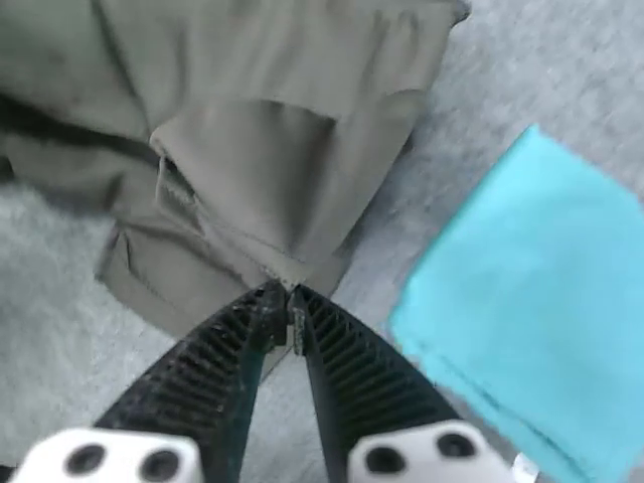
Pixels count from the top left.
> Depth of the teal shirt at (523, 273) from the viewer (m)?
It's 0.256 m away.
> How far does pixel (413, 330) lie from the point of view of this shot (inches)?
It's about 9.7 in away.
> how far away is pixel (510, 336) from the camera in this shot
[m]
About 0.252 m.
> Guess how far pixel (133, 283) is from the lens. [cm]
It's about 27.0 cm away.
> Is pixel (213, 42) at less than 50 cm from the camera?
Yes
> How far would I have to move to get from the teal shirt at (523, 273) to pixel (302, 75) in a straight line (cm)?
My estimate is 16.5 cm.
